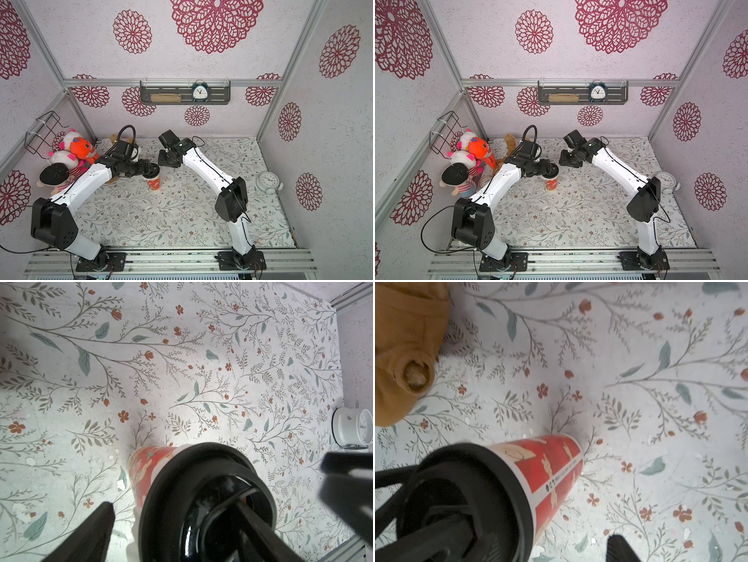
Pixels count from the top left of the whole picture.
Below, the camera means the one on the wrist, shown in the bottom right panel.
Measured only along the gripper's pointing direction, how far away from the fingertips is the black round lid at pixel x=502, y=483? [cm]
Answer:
4.2 centimeters
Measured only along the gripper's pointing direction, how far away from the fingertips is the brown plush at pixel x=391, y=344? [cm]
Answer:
24.2 centimeters
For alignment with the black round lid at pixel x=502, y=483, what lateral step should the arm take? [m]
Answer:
left 0.028 meters
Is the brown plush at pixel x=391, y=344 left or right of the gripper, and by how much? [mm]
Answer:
left 199 millimeters
